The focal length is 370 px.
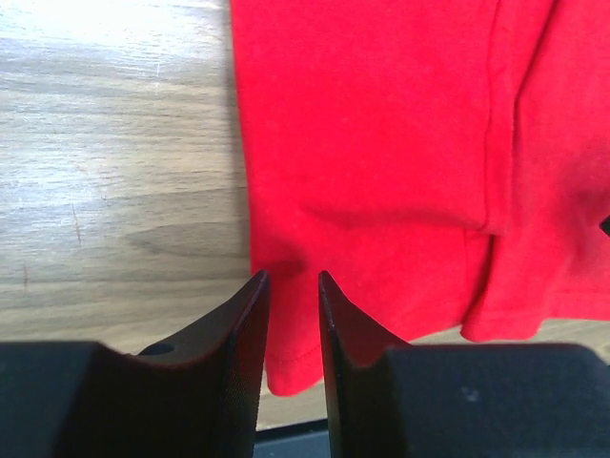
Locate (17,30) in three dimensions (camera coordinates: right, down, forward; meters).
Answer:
(-0.087, -0.061, 0.111)

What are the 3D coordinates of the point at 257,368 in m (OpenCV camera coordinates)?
(-0.016, 0.043, 0.119)

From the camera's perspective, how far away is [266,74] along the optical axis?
13.0 centimetres

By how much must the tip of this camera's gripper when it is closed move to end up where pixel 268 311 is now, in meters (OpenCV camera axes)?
(-0.009, 0.011, -0.005)

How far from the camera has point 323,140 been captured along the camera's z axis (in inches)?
5.62

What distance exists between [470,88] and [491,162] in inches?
1.42

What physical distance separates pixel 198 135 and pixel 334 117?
0.167ft

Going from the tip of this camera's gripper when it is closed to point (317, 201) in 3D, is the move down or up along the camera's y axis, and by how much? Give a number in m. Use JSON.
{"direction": "up", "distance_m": 0.031}

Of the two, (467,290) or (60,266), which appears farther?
(467,290)

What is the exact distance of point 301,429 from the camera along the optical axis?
0.207 meters

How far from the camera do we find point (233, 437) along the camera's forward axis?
0.275 ft

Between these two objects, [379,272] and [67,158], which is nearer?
[67,158]

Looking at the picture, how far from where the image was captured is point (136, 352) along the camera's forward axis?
0.160 m

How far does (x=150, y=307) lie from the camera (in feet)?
0.507

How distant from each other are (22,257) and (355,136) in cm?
13.1

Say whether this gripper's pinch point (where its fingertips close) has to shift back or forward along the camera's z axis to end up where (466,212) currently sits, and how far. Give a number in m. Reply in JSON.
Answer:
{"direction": "forward", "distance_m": 0.021}

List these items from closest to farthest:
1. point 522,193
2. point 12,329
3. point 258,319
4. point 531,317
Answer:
point 258,319 < point 12,329 < point 522,193 < point 531,317

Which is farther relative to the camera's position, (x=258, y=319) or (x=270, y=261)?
(x=270, y=261)

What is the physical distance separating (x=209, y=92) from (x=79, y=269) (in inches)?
3.25

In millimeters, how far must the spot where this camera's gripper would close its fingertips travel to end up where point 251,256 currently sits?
20

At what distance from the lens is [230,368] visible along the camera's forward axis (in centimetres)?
8.0

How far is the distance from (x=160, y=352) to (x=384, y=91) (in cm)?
12.1

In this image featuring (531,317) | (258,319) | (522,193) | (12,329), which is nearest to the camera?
(258,319)

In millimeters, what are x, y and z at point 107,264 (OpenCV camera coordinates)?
(-77, 12, 143)

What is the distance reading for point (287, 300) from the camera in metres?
0.161

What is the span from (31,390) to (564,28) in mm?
209

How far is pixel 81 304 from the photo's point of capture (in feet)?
0.478
